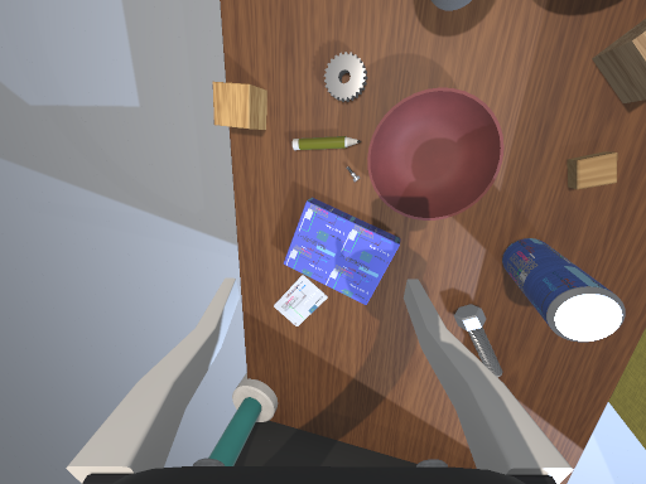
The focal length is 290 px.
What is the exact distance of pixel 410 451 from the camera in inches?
20.09

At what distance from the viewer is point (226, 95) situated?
341mm

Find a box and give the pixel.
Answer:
(341, 250)

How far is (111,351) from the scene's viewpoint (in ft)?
5.92

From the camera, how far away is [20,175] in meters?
1.51

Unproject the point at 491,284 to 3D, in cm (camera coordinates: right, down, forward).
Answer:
(22.3, 5.6, 37.8)

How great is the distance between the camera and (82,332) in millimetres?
1821

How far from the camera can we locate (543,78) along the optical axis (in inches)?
11.66

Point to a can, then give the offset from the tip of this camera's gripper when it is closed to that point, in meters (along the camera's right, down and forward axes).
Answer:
(563, 291), offset (0.200, 0.023, 0.127)

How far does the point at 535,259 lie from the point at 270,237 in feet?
1.10

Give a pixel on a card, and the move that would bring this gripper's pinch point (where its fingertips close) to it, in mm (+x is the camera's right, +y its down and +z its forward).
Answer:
[300, 300], offset (-35, 78, 355)

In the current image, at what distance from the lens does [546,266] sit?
27.6 centimetres

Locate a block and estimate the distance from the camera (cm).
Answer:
[240, 105], 34.0 cm

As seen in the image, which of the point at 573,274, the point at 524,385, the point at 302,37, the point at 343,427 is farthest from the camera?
the point at 343,427

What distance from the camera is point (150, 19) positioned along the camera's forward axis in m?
1.06

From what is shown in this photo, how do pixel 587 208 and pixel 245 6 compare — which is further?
pixel 245 6

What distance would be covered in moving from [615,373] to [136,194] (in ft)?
5.38

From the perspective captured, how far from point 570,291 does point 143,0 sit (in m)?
1.51

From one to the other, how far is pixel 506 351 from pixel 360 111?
383mm

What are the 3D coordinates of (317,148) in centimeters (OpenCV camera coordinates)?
(-0.7, -12.1, 36.9)

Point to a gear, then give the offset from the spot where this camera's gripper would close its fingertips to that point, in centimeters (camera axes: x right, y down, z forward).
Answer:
(338, 72), offset (1.9, -21.3, 21.7)

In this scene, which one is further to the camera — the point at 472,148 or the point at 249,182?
the point at 249,182

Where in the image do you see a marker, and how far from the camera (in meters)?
(323, 143), 0.362 meters
